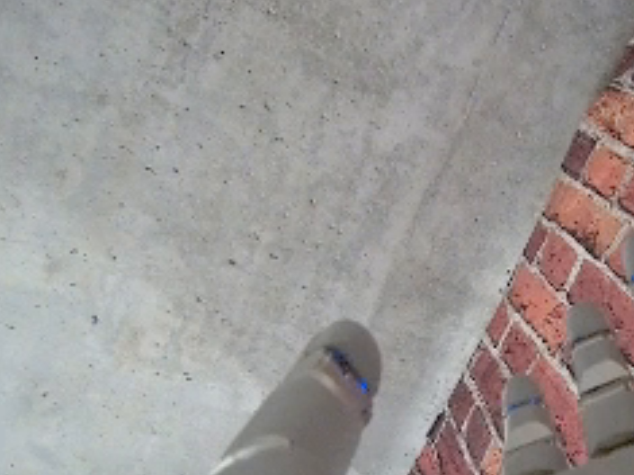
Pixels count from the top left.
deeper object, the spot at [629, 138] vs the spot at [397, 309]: spot at [397, 309]
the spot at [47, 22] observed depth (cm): 79.9
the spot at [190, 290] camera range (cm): 90.7
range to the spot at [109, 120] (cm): 83.4
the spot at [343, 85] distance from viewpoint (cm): 84.0
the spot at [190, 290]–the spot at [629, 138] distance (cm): 62.5
